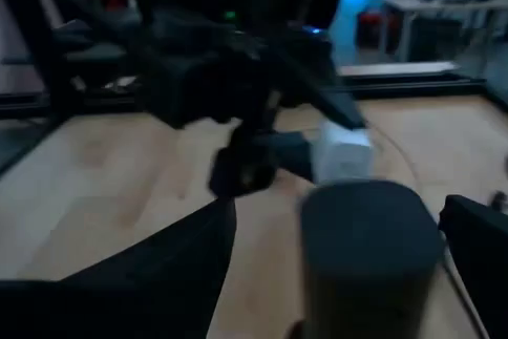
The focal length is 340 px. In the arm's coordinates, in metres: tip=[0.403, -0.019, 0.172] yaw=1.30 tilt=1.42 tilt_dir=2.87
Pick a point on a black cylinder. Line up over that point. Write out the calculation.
Black cylinder: at (371, 235)
Where the gripper would land: (336, 261)
Offset right in the picture ≈ 0.014 m
Offset up in the picture ≈ 0.012 m
Picture right, in the arm's axes = (cos(yaw), sin(yaw)) = (cos(1.30), sin(1.30)) = (0.267, 0.964)
Picture up, in the arm's axes = (-sin(yaw), cos(yaw)) = (-0.964, 0.267)
Move = offset right × picture right + offset up × picture up = 0.014 × (0.267, 0.964) + 0.012 × (-0.964, 0.267) = (-0.008, 0.017) m
New position = tip + move = (0.403, -0.019) + (-0.008, 0.017) = (0.395, -0.002) m
Distance to move = √((-0.008)² + 0.017²) = 0.019 m
Lined up already (within 0.02 m)? 0.019 < 0.02, so yes
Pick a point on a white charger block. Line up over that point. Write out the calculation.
White charger block: at (342, 155)
Where the gripper would land: (336, 261)
Offset right in the picture ≈ 0.011 m
Offset up in the picture ≈ 0.084 m
Picture right, in the arm's axes = (cos(yaw), sin(yaw)) = (cos(1.30), sin(1.30)) = (0.267, 0.964)
Picture up, in the arm's axes = (-sin(yaw), cos(yaw)) = (-0.964, 0.267)
Move = offset right × picture right + offset up × picture up = 0.011 × (0.267, 0.964) + 0.084 × (-0.964, 0.267) = (-0.078, 0.033) m
New position = tip + move = (0.403, -0.019) + (-0.078, 0.033) = (0.325, 0.014) m
Distance to move = √((-0.078)² + 0.033²) = 0.085 m
Lined up already (within 0.02 m)? 0.085 ≥ 0.02, so no
